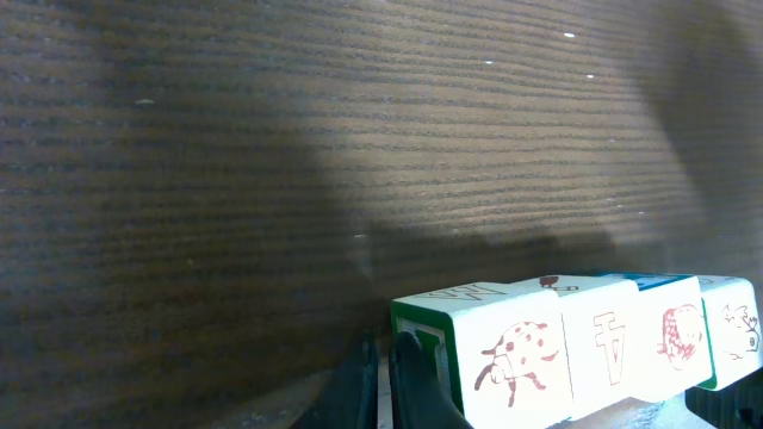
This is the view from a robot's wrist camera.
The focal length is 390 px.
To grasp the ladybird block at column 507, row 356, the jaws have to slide right.
